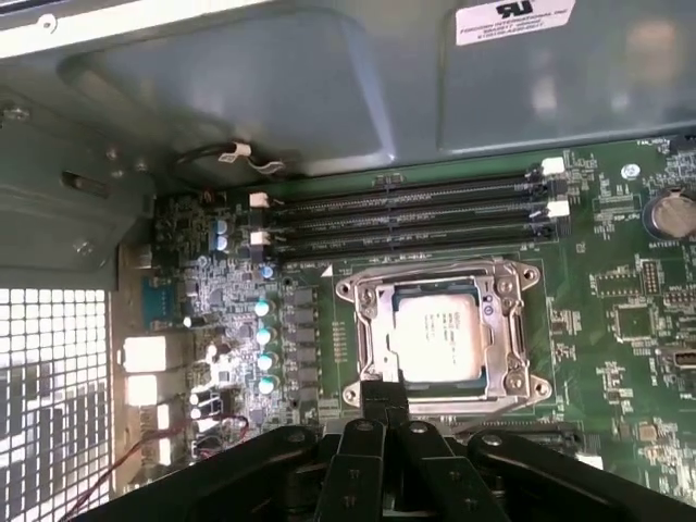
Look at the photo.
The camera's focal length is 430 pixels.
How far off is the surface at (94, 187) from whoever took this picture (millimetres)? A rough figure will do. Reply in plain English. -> The camera is 178 mm from the surface at (94, 187).
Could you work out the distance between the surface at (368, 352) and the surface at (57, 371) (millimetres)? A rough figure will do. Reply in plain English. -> ~142 mm
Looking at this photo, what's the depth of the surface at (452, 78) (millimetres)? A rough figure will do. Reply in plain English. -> Its depth is about 145 mm.
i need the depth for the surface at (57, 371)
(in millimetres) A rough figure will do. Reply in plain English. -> Depth: 187 mm.
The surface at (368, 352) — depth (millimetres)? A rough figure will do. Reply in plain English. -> Estimated at 221 mm.
